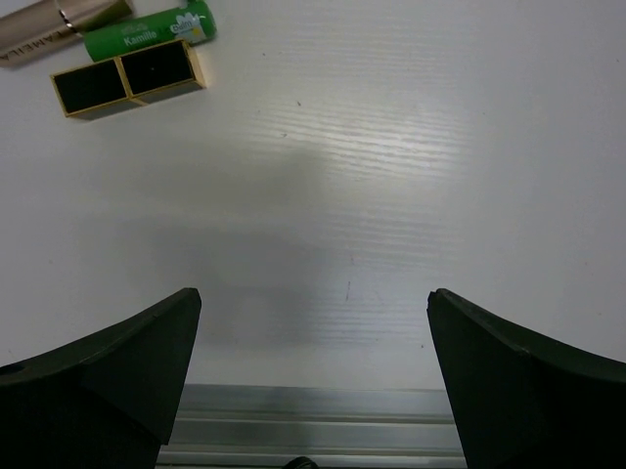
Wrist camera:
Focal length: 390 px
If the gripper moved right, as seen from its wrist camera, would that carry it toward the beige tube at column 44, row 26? no
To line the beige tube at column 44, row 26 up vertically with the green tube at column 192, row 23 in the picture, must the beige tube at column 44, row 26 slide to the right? yes
